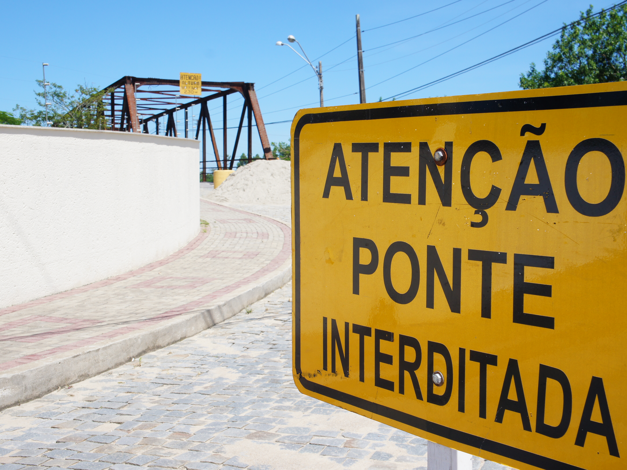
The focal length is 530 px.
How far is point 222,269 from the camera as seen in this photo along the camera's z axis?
28.7 feet

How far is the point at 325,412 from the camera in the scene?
3.77 m

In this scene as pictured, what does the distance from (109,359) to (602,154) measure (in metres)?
4.65

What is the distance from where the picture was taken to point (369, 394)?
4.24 ft

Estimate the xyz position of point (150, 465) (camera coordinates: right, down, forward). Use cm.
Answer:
(-92, 130, 299)

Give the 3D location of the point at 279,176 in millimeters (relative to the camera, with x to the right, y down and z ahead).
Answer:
(-1580, -2748, 24551)

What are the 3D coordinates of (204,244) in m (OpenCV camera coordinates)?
(-2.34, 0.20, 11.34)

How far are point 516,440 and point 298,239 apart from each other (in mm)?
727

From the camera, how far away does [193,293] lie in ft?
23.0

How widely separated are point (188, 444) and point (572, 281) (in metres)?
2.87

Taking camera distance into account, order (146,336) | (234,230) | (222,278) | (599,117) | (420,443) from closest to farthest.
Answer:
(599,117) < (420,443) < (146,336) < (222,278) < (234,230)

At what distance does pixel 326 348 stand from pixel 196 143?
38.6 ft

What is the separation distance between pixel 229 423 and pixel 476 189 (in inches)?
117

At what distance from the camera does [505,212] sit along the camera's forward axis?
3.47 feet

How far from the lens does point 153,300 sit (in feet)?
21.9

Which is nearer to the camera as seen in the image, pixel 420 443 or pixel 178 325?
pixel 420 443

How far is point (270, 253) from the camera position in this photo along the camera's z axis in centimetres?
1014

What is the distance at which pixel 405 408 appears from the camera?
1229 mm

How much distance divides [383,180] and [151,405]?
3288 mm

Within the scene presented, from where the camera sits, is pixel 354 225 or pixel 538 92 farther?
pixel 354 225

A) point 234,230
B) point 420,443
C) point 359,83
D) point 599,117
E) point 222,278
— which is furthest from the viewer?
point 359,83

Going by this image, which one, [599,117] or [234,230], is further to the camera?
[234,230]

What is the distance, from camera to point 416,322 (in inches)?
47.1
